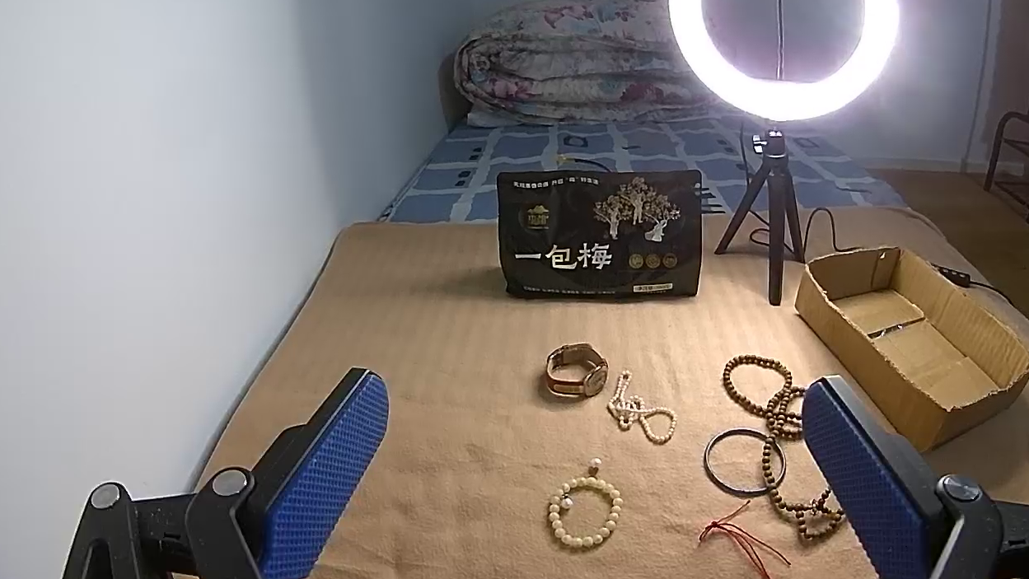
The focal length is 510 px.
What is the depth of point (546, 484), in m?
0.37
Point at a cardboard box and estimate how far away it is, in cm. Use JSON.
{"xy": [928, 354], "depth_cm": 46.6}
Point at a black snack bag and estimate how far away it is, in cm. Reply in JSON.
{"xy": [572, 231], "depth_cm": 59.0}
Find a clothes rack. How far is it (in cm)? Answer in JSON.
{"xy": [1011, 187], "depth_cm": 173.0}
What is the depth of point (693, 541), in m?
0.32
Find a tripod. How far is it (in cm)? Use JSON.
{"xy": [783, 209], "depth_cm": 58.9}
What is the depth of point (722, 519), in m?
0.33
